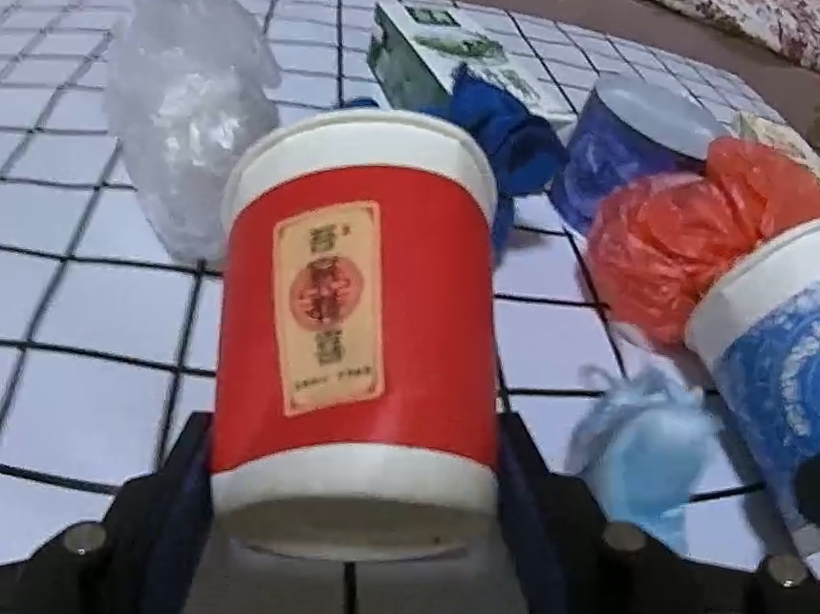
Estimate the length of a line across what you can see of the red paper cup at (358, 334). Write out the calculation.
Actual span: about 5.2 cm
Edge pixels: (219, 332), (493, 337)
Span in the image = sqrt((493 - 219)^2 + (337 - 332)^2) = 274 px
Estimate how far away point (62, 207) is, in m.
0.190
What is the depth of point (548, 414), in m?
0.157
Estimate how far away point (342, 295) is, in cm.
10.1
